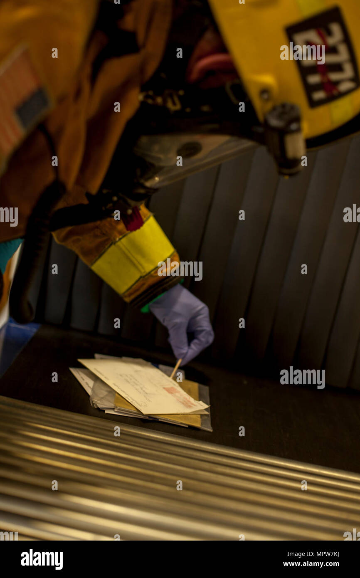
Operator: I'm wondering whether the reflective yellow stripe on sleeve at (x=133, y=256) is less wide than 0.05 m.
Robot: No
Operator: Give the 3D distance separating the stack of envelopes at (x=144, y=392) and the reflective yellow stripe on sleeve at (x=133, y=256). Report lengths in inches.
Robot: 9.8 in
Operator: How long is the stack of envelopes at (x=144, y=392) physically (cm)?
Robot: 26.0 cm
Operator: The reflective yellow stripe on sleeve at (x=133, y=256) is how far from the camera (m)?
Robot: 1.257 m
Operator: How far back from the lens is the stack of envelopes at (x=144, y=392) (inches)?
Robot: 47.8 in
